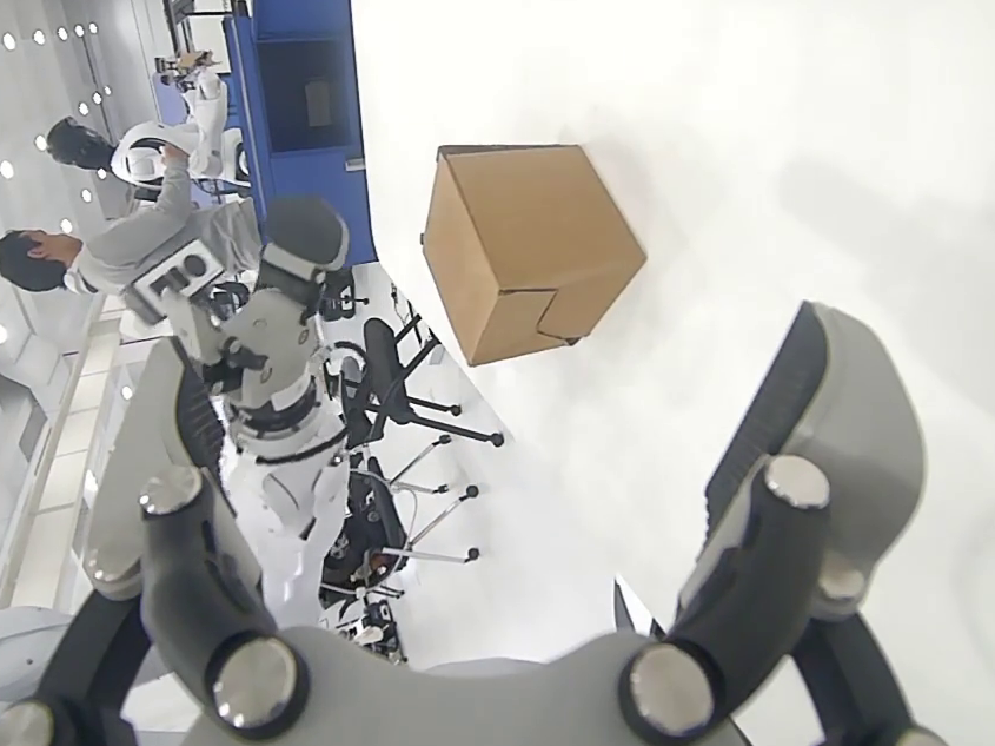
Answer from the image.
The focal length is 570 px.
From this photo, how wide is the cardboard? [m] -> 0.102 m
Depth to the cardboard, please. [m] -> 0.270 m
